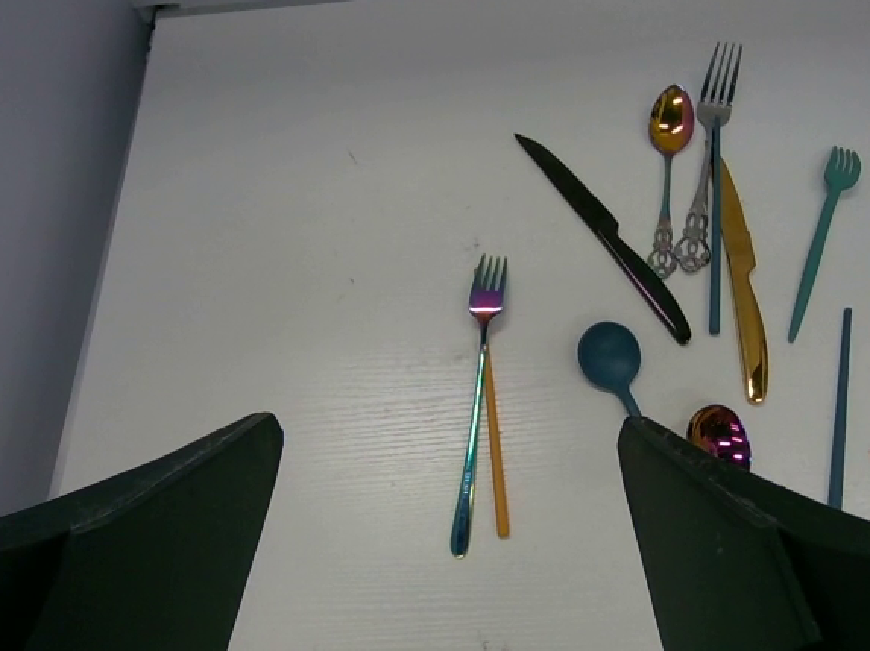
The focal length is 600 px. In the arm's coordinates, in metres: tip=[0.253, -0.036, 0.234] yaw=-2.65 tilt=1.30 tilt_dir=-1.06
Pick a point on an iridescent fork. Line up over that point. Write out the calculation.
Iridescent fork: pixel (480, 364)
Spot straight below the gripper: (484, 541)
Gap right in the image ~ -0.003 m
Gap up in the image ~ 0.114 m
Image right, in the arm's axes = (cos(yaw), sin(yaw)) = (cos(-2.65), sin(-2.65)) = (-0.882, -0.472)
Image up, in the arm's axes = (-sin(yaw), cos(yaw)) = (0.472, -0.882)
Move = gap right * image right + gap up * image up = -0.003 * (-0.882, -0.472) + 0.114 * (0.472, -0.882) = (0.056, -0.099) m
Goal = tip + move = (0.253, -0.036) + (0.056, -0.099) = (0.309, -0.135) m
Length of the move = sqrt(0.056**2 + (-0.099)**2) = 0.114 m
Lined up before the move (within 0.02 m)? 0.114 >= 0.02, so no
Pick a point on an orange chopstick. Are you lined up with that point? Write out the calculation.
Orange chopstick: pixel (497, 457)
Spot straight below the gripper: (484, 541)
Gap right in the image ~ 0.008 m
Gap up in the image ~ 0.051 m
Image right, in the arm's axes = (cos(yaw), sin(yaw)) = (cos(-2.65), sin(-2.65)) = (-0.882, -0.472)
Image up, in the arm's axes = (-sin(yaw), cos(yaw)) = (0.472, -0.882)
Move = gap right * image right + gap up * image up = 0.008 * (-0.882, -0.472) + 0.051 * (0.472, -0.882) = (0.017, -0.049) m
Goal = tip + move = (0.253, -0.036) + (0.017, -0.049) = (0.270, -0.085) m
Length of the move = sqrt(0.017**2 + (-0.049)**2) = 0.052 m
Lined up (within 0.02 m)? 0.052 >= 0.02, so no
